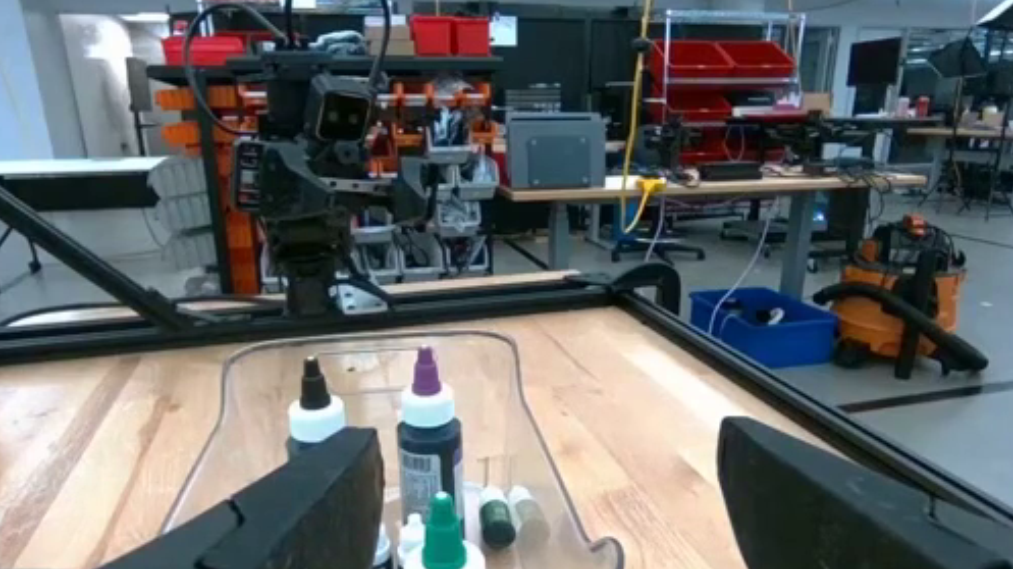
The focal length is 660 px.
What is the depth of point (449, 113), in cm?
225.0
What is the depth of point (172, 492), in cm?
45.3
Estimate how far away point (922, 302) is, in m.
2.48
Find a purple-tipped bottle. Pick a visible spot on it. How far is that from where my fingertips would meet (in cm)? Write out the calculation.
Where the fingertips would meet: at (553, 441), depth ~ 10.9 cm
Purple-tipped bottle: at (431, 445), depth ~ 28.2 cm
Ahead = object depth - fingertip depth = 28.2 - 10.9 = 17.3 cm
Right of the fingertips ~ -3.6 cm
Down from the fingertips ~ 3.1 cm
Total distance = sqrt(ahead**2 + right**2 + down**2) = sqrt(17.3**2 + (-3.6)**2 + 3.1**2) = 17.9 cm
